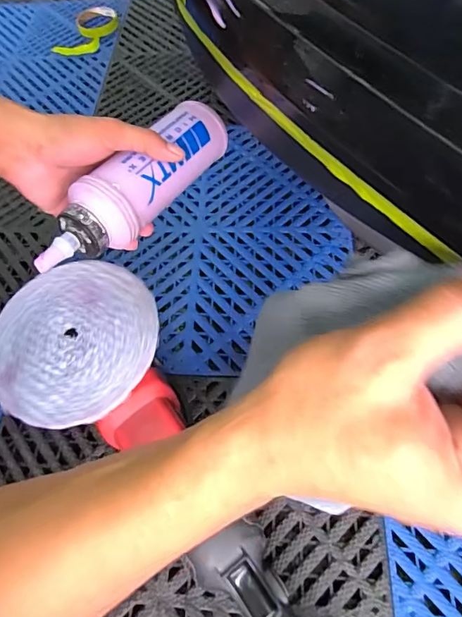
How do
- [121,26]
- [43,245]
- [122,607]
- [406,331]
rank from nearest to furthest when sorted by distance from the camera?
[406,331], [122,607], [43,245], [121,26]

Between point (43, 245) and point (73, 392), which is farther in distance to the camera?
point (43, 245)

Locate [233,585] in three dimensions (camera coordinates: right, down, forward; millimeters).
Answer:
(0, 210, 406)

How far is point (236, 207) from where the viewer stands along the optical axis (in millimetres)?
640

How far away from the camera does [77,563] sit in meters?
0.204

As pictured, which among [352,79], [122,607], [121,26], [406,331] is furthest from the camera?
[121,26]

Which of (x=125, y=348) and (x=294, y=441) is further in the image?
(x=125, y=348)

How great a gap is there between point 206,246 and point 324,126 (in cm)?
40.4

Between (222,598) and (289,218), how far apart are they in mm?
420

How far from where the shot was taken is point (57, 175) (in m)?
0.352

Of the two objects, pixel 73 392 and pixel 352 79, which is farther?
pixel 73 392

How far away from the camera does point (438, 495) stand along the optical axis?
6.37 inches

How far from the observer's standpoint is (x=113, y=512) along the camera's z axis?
0.202 meters

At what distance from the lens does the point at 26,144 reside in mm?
323

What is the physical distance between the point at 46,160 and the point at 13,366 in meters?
0.176

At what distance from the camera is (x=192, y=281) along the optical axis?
0.595 m

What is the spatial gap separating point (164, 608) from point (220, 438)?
0.334m

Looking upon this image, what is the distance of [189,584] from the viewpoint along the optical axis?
460mm

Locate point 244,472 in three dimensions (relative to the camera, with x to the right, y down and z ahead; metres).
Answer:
(0.005, 0.060, 0.192)

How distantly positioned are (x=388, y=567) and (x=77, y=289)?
14.49 inches

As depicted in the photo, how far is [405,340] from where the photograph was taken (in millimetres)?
164

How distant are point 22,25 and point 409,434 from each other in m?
1.089

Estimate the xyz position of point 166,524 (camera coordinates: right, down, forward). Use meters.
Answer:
(-0.026, 0.082, 0.200)
